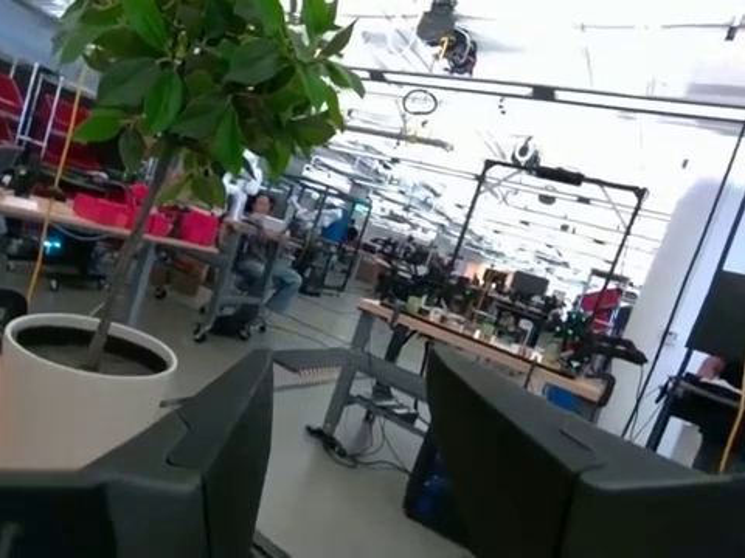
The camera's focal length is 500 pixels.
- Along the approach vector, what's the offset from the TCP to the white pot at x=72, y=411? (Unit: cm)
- approximately 19.4 centimetres
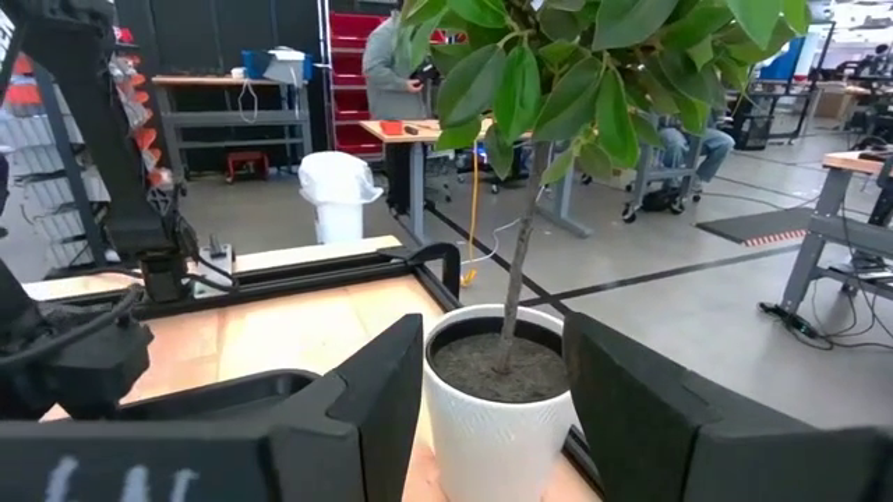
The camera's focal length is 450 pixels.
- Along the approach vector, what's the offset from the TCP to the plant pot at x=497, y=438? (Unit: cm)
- approximately 14.3 centimetres
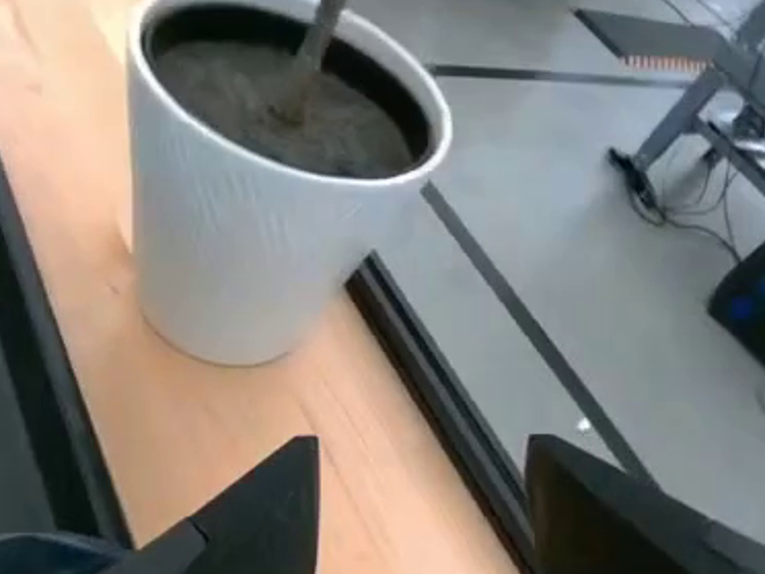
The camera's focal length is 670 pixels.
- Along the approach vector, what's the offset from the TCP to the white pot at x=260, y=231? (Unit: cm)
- approximately 14.2 centimetres
